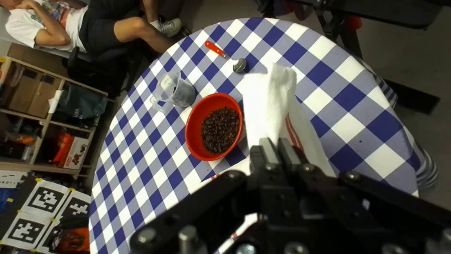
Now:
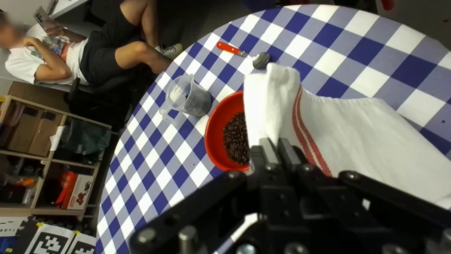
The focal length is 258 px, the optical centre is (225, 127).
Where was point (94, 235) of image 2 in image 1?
[88, 193]
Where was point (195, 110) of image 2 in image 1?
[181, 102]
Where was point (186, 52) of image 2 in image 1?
[178, 44]
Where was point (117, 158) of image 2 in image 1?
[112, 133]
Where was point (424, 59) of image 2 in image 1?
[359, 89]
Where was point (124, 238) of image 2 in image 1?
[115, 202]
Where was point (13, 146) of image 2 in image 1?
[14, 106]
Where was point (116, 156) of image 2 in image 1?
[111, 131]
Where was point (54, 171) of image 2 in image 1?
[52, 131]
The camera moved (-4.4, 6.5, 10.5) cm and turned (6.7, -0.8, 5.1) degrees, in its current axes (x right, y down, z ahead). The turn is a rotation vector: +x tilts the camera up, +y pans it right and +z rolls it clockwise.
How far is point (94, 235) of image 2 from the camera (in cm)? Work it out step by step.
Match in image 1: (88, 193)
Lens distortion: small
With the camera's turn undone = (88, 193) rotated by (-6.7, 0.8, -5.1) degrees = (95, 238)
Disparity in y = 238 - 235 = 3 px, too small to triangulate
Depth ~ 185.5 cm
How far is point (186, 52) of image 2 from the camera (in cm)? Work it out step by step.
Match in image 1: (178, 44)
Lens distortion: small
With the camera's turn undone = (178, 44) rotated by (-6.7, 0.8, -5.1) degrees = (177, 81)
Disparity in y = 81 - 52 = 29 px
Pixels from centre = 81 - 127 = -46 px
Depth = (focal length * move down - pixels from centre * move ahead) / disparity = (258 * 6.5 - (-46) * 10.5) / 29 = (1677 - (-483)) / 29 = 2160 / 29 = 74.5 cm
